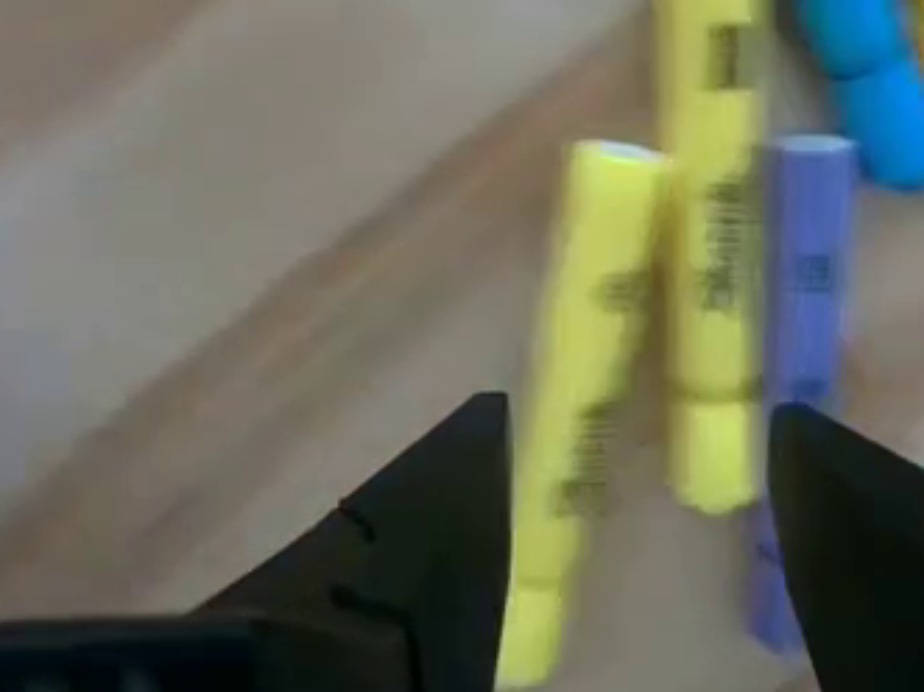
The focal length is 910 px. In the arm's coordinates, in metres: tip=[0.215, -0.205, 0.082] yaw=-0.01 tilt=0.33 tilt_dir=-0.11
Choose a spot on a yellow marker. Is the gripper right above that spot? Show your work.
Yellow marker: pixel (607, 221)
Where the gripper would land: (498, 243)
Error right in the image ≈ 0.016 m
Error up in the image ≈ 0.008 m
Image right, in the arm's axes = (cos(yaw), sin(yaw)) = (cos(-0.01), sin(-0.01)) = (1.000, -0.010)
Image up, in the arm's axes = (-sin(yaw), cos(yaw)) = (0.010, 1.000)
Move = error right × image right + error up × image up = 0.016 × (1.000, -0.010) + 0.008 × (0.010, 1.000) = (0.016, 0.008) m
Goal = tip + move = (0.215, -0.205) + (0.016, 0.008) = (0.231, -0.197) m
Distance to move = √(0.016² + 0.008²) = 0.018 m
Lined up (within 0.02 m)? 0.018 < 0.02, so yes
